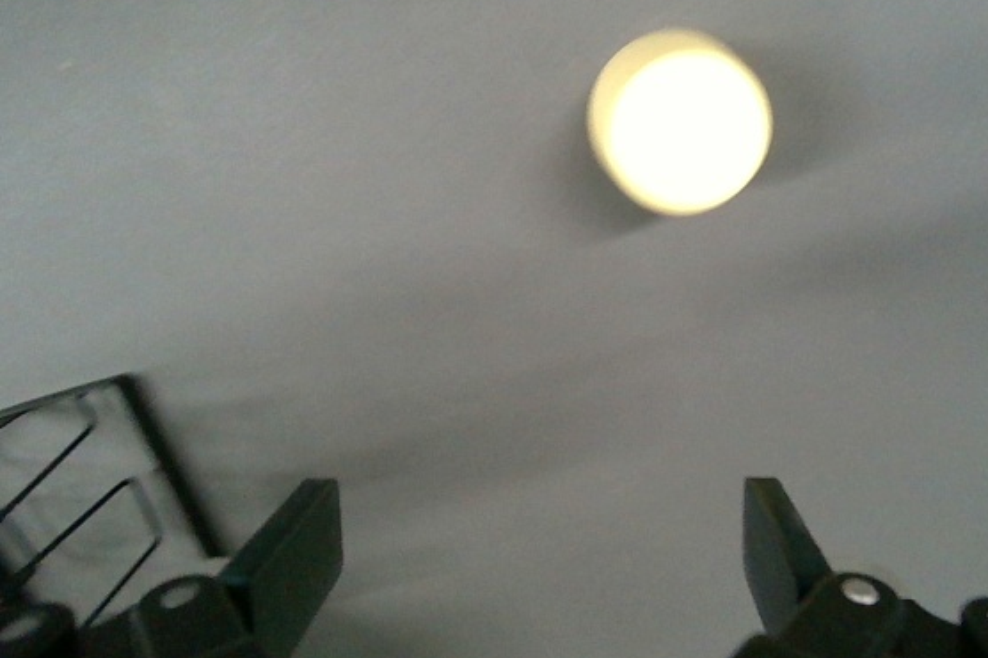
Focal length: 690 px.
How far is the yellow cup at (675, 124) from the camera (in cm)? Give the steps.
True size ≈ 6.4 cm
Edge pixels: (615, 185), (742, 58)
Size in pixels = √((742 − 615)² + (185 − 58)²) = 180 px
Distance = focal length × true size / size in pixels = 690 × 6.4 / 180 = 24.5 cm
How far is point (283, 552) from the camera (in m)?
0.122
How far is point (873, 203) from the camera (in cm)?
33.3
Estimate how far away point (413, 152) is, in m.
0.332
